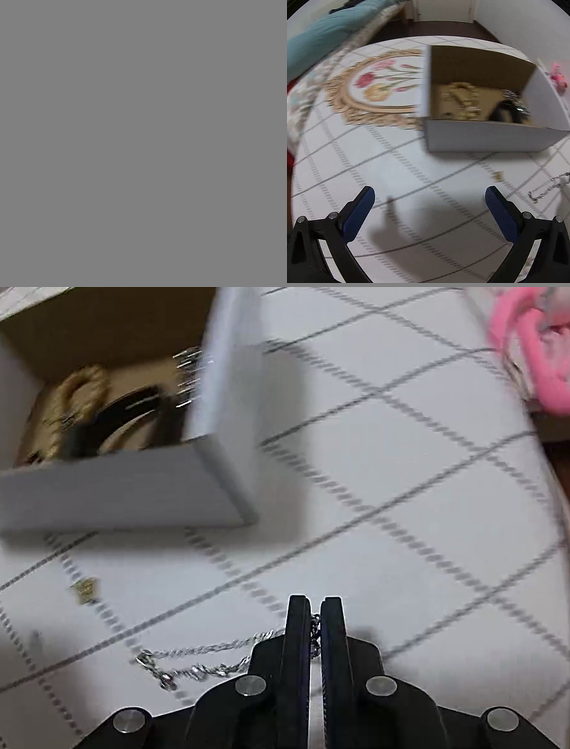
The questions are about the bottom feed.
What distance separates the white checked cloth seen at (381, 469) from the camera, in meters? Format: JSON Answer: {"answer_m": 0.176}
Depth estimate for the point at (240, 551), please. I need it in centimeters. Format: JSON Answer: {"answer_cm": 17.3}
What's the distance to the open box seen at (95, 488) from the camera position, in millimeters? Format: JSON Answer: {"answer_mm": 140}
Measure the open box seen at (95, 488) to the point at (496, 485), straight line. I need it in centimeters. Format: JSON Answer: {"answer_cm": 17.3}
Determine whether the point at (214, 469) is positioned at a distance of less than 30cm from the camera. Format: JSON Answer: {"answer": true}
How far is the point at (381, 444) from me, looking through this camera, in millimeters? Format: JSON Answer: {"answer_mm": 180}
